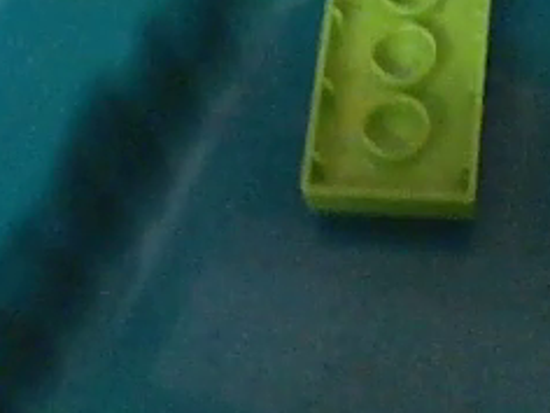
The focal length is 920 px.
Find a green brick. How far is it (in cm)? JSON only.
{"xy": [402, 54], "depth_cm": 17.9}
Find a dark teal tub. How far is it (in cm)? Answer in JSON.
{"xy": [75, 299], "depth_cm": 18.3}
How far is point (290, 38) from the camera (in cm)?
19.7
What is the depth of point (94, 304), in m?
0.185
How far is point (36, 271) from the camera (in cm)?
17.1
